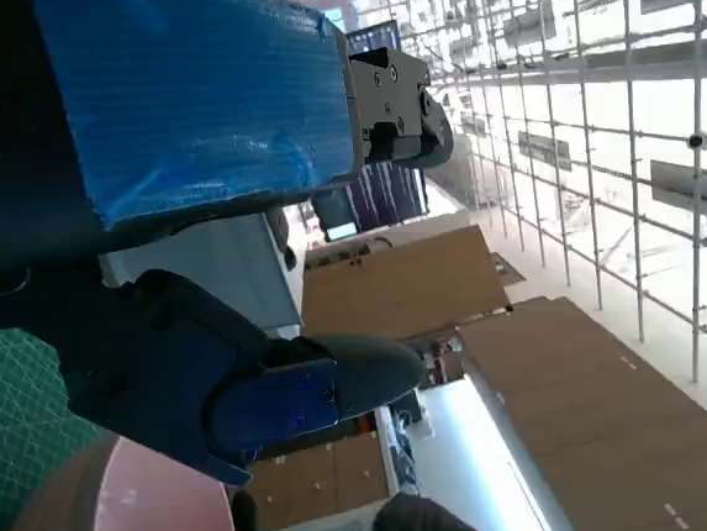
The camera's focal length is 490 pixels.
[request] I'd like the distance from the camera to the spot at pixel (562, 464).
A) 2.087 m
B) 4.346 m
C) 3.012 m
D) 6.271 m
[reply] A
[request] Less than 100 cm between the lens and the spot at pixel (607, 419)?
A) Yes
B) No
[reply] B
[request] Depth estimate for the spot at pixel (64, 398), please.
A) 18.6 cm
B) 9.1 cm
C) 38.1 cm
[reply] C
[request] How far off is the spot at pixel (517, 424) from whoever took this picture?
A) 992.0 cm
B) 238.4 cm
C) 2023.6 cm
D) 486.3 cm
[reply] B
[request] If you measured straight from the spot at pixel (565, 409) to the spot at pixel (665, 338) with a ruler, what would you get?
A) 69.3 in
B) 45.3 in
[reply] B
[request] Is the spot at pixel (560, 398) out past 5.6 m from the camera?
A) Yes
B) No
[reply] B
